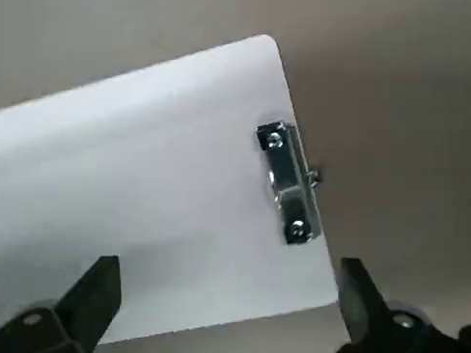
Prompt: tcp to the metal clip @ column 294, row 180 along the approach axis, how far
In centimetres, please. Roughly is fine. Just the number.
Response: 13

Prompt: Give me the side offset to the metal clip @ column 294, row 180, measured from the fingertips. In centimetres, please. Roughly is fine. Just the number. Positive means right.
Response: 4

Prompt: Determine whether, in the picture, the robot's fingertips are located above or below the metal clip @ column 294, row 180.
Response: below

